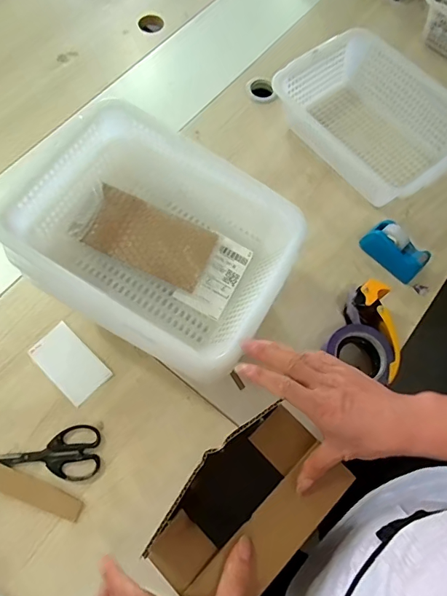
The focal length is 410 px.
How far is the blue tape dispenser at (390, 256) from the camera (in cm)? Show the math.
Endpoints: (370, 229), (419, 273)
Physical size ≈ 11.9 cm
Apparent size = √((419 - 370)² + (273 - 229)²) = 66 px
Distance = focal length × physical size / apparent size = 410 × 11.9 / 66 = 73.9 cm
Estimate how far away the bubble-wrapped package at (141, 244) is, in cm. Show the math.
Endpoints: (94, 213), (207, 265)
Physical size ≈ 18.4 cm
Apparent size = √((207 - 94)² + (265 - 213)²) = 124 px
Distance = focal length × physical size / apparent size = 410 × 18.4 / 124 = 60.8 cm
